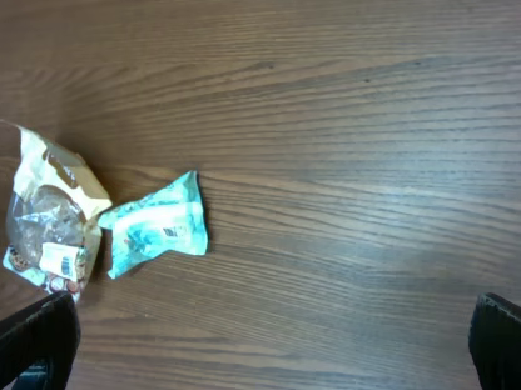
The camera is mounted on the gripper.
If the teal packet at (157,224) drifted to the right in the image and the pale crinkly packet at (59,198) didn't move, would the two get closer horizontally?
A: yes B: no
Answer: B
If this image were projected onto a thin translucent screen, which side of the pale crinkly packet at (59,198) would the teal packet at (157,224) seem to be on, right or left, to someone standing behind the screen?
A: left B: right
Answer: A
